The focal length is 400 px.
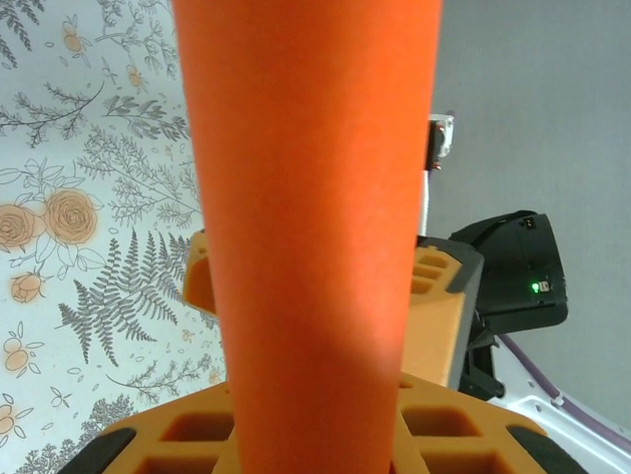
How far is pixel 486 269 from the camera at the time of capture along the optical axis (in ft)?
0.785

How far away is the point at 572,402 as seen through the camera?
1.040ft

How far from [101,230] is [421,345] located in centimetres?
27.1

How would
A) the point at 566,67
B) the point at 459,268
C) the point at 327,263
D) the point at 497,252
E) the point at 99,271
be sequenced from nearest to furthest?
the point at 327,263 < the point at 459,268 < the point at 497,252 < the point at 99,271 < the point at 566,67

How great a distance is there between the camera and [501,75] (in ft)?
2.098

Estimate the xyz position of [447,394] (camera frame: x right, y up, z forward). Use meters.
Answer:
(0.025, -0.030, 0.074)

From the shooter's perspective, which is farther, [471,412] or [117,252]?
[117,252]

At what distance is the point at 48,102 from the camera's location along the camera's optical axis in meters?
0.267

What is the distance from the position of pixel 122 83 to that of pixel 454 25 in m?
0.555

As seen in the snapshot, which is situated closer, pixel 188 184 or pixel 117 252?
pixel 117 252

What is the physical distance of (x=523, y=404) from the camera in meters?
0.290

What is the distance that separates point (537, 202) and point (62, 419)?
68.5 cm

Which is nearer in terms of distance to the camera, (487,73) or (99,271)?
(99,271)

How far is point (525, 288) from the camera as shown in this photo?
0.765 ft

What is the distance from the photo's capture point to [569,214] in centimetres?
63.3

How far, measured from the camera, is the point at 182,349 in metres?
0.376

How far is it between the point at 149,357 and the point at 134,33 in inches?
11.18

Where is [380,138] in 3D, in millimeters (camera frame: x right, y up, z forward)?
(6, 10, 39)

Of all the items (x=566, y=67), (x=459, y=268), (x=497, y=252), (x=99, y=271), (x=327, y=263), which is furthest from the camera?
(x=566, y=67)

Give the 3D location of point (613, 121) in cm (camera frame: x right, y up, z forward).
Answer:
(45.0, 17.4, 59.5)

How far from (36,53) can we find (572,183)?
70.1cm

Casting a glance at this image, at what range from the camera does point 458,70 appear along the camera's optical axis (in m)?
0.661
